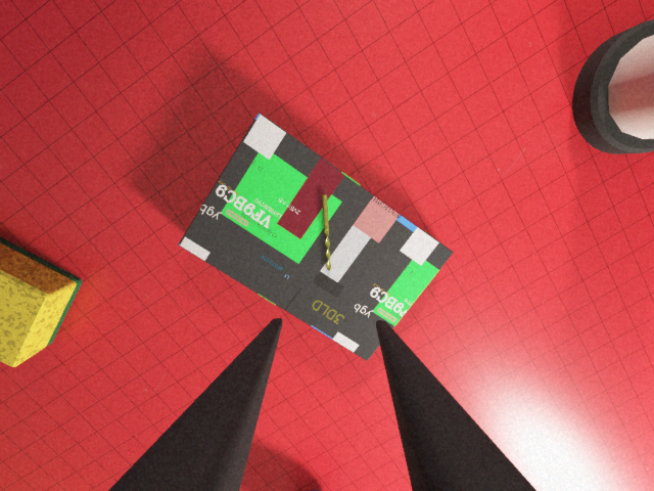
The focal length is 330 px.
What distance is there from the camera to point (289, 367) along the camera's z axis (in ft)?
0.970

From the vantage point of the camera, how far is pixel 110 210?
25.8 centimetres

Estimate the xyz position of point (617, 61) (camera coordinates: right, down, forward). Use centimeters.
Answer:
(20.3, -12.8, 22.7)

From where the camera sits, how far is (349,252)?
0.809ft

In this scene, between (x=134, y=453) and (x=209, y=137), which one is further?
(x=134, y=453)

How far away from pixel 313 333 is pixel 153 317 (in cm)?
13.8

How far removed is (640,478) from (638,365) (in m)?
0.137

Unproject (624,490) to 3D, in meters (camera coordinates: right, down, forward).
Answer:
(0.314, 0.258, 0.343)

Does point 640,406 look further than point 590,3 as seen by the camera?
Yes

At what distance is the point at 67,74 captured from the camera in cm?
23.5

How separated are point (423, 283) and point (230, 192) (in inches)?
6.35

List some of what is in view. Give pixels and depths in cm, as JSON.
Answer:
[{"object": "box", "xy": [288, 238], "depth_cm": 24.3}]

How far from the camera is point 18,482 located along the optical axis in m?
0.314

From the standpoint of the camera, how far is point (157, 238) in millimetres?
264

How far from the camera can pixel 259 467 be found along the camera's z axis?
0.320m

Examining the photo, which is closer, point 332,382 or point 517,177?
point 517,177

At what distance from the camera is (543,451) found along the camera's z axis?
32.7 cm

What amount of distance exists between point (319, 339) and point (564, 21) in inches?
12.21
